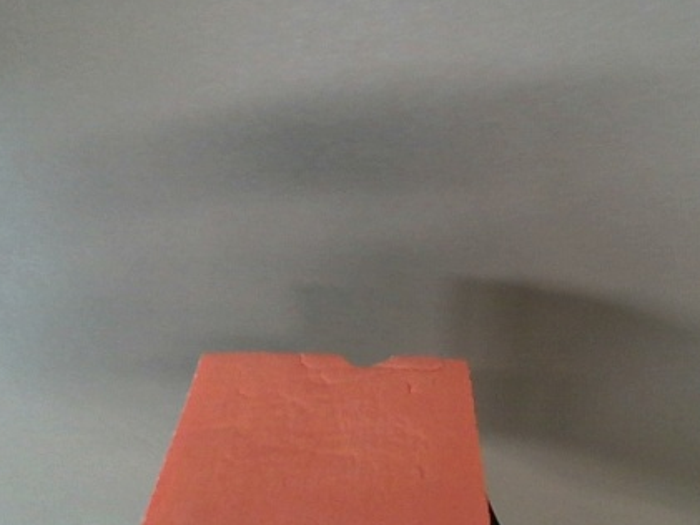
How much farther off is pixel <514, 466> than pixel <512, 117>? 39 mm
Pixel <125, 391> — depth? 313 mm
What's the as-the-crow-flies distance from pixel <502, 230> to pixel <125, 391>? 205 mm
Could you check if pixel <167, 480> is closer to the camera than 80 mm? Return a boolean. False
Can you tell how much farther the camera is from pixel <98, 108> than from pixel <564, 105>? 78 mm
How far off is pixel <502, 230> from whoever took this picture? 201 mm
Quick check: how far is pixel <564, 105> from pixel <514, 466>? 126 mm
